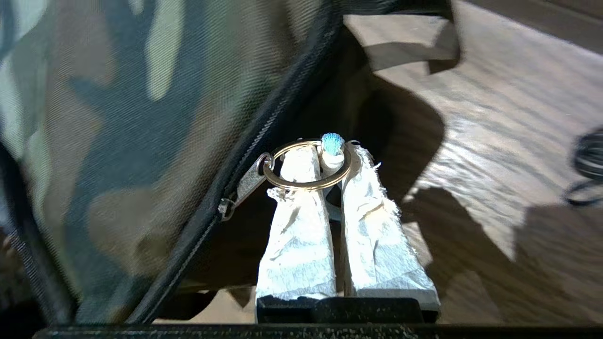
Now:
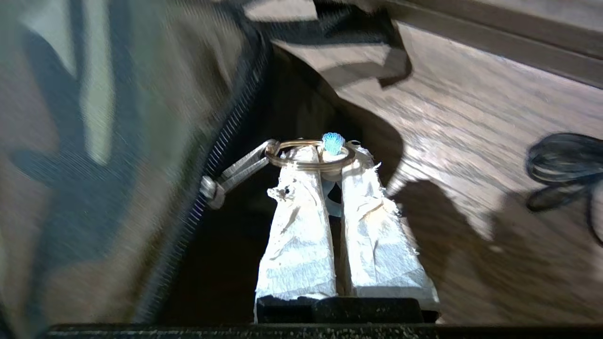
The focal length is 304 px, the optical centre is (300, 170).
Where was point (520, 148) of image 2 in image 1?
[567, 137]
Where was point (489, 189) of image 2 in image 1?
[526, 178]
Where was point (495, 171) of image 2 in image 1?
[536, 160]
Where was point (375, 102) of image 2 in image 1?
[418, 80]
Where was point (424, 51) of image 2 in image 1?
[477, 28]
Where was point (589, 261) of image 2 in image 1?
out of view
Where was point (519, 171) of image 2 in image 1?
[562, 161]
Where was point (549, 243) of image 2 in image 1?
[584, 238]
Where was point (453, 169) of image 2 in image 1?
[491, 154]
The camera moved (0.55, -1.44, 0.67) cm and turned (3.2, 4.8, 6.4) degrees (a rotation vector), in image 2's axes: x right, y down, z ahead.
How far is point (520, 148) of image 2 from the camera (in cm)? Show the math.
Same point in image 1: (567, 137)
Lens distortion: too large to triangulate
Estimated depth ~ 21.9 cm
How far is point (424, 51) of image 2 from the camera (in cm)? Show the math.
Same point in image 1: (477, 28)
Lens distortion: small
Corrected for the turn = (477, 28) rotated by (-3.2, -4.8, -6.4) degrees = (426, 37)
Parallax in y = 37 - 51 = -14 px
Pixels from centre = 37 - 170 = -133 px
Depth = (focal length * move down - pixels from centre * move ahead) / parallax = (304 * (-1.44) - (-133) * 0.67) / (-14) = (-437.76 - (-89.11)) / (-14) = -348.65 / (-14) = 24.9 cm
